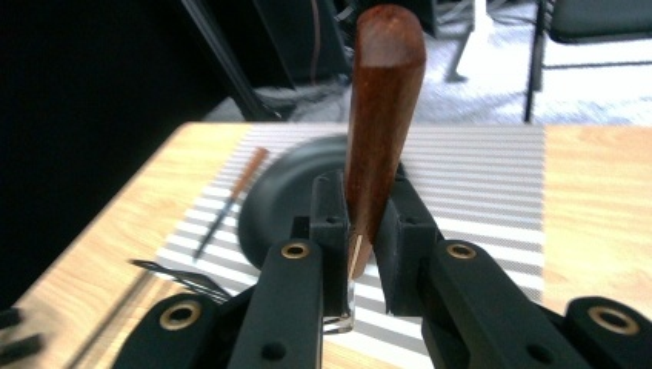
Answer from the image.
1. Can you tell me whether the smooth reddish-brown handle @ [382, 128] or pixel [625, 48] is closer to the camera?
The smooth reddish-brown handle @ [382, 128]
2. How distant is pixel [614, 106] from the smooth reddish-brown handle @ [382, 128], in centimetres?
Around 138.5 cm
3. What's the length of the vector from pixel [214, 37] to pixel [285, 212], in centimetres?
Around 123.9 cm
